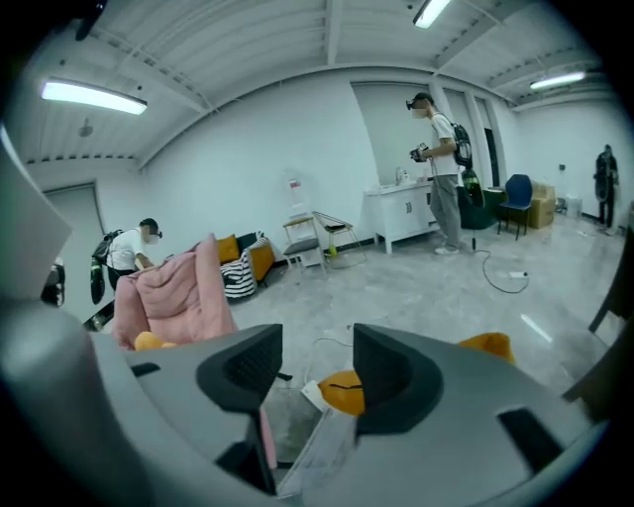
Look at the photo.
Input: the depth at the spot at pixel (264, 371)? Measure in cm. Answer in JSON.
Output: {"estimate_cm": 7.0}
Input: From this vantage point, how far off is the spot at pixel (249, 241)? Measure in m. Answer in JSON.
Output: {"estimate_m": 2.122}
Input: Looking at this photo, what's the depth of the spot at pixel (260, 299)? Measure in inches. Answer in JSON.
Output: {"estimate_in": 63.6}
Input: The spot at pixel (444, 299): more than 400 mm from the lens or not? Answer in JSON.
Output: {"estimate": true}
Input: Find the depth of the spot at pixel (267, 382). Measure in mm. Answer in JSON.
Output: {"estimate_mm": 71}
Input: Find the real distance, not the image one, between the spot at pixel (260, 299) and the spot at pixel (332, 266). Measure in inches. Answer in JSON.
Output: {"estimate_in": 38.2}
